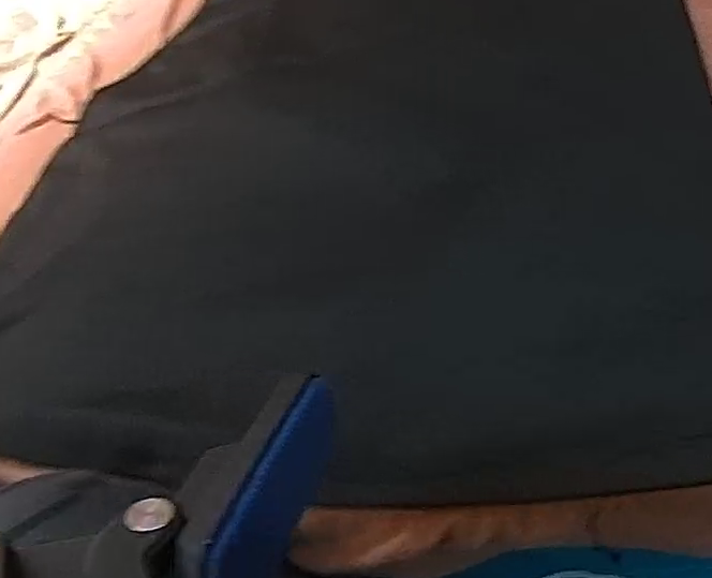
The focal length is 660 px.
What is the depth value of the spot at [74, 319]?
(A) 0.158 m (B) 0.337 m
B
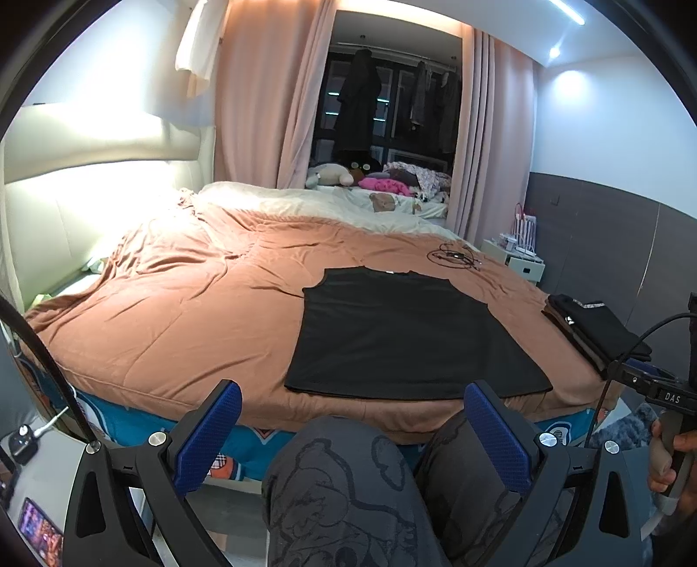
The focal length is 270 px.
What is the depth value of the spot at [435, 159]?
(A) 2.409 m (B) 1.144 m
A
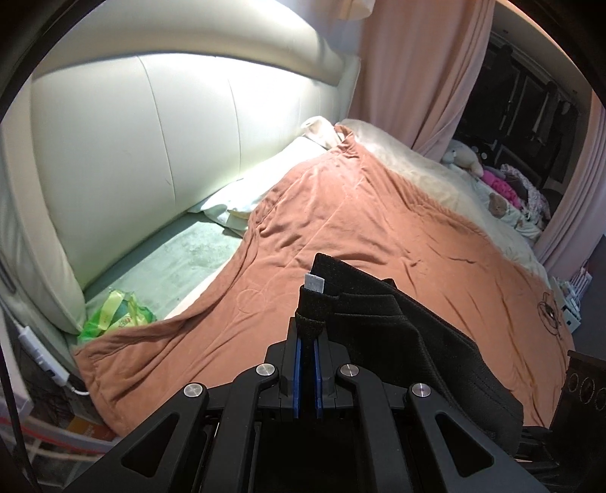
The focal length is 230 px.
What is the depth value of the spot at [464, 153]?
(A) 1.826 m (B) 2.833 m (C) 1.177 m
C
